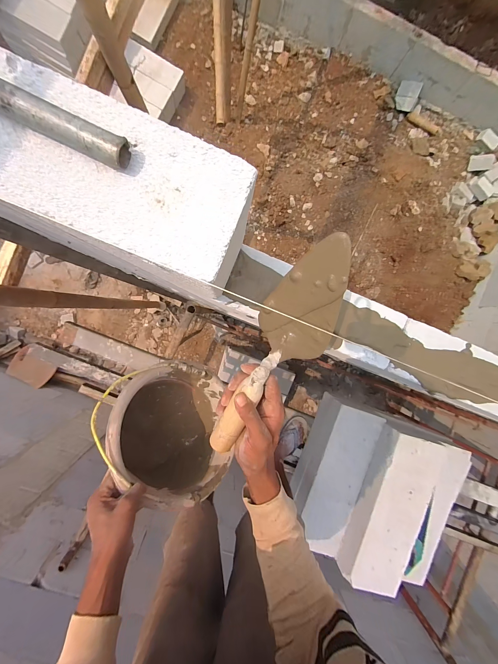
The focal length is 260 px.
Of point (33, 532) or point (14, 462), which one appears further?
point (14, 462)

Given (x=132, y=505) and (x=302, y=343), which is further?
(x=132, y=505)

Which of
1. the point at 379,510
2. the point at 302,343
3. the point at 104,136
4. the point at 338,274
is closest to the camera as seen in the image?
the point at 104,136

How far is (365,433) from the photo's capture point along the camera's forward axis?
1.107 meters

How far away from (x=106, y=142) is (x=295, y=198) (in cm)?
278.8

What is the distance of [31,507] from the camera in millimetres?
1447

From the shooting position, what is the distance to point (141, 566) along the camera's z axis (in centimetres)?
111.1

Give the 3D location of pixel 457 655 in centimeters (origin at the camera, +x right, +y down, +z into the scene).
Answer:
(122.1, 188.8, 152.1)

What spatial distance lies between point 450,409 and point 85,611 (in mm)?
2342

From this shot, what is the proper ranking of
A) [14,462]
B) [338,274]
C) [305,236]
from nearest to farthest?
[338,274] → [14,462] → [305,236]

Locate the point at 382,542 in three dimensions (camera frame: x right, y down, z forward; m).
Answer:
(0.527, 0.831, 1.029)

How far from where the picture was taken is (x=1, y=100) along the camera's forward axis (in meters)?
0.171

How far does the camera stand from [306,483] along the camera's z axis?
1149mm

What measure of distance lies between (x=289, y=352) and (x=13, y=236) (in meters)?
0.588

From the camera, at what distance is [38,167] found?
19.2 centimetres

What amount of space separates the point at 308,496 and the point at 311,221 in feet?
7.980

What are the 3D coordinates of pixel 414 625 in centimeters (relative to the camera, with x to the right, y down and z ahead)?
(103.4, 183.4, 162.4)

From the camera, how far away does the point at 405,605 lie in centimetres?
168.0

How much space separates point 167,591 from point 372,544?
88.5 centimetres

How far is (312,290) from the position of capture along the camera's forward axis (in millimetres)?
284

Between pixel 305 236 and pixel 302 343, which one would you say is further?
pixel 305 236

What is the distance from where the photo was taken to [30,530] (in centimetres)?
132.4

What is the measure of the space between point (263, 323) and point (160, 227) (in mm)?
180
